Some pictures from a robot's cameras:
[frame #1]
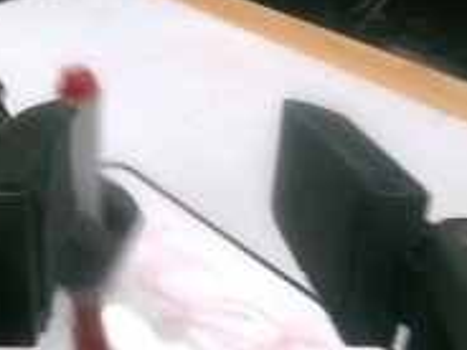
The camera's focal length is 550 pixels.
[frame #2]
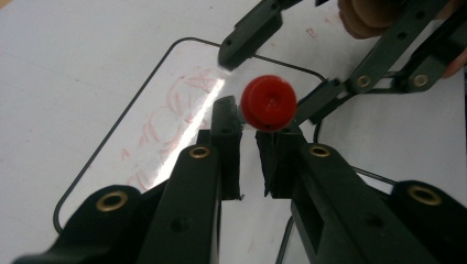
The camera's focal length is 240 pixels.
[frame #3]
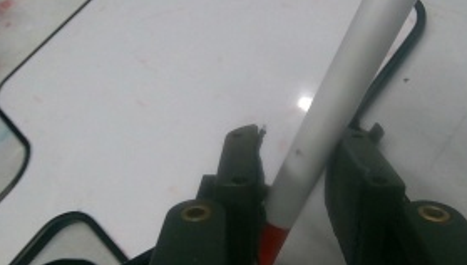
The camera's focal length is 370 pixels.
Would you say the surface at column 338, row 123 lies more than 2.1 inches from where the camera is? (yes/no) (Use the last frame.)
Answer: Yes
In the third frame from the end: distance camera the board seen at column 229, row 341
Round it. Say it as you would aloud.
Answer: Ten inches
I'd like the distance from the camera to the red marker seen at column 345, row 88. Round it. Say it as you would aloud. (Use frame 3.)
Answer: Three inches
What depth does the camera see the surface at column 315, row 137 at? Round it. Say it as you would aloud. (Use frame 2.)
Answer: Eight inches
